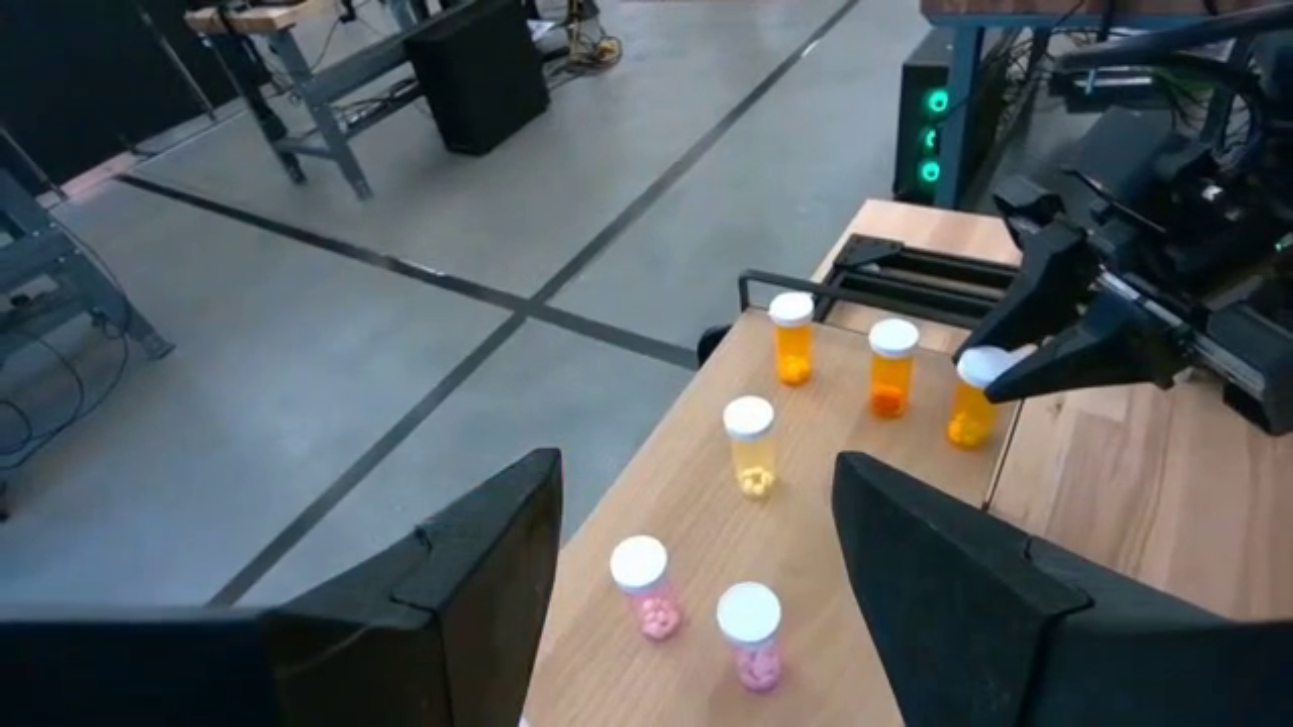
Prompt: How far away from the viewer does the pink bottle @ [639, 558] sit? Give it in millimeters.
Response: 302 mm from the camera.

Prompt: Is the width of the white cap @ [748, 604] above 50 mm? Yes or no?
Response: No.

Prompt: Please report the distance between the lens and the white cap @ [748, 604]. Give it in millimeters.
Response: Maybe 276 mm.

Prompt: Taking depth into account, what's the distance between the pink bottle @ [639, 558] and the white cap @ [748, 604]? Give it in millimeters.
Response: Around 55 mm.

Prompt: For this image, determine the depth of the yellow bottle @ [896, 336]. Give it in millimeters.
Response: Approximately 376 mm.

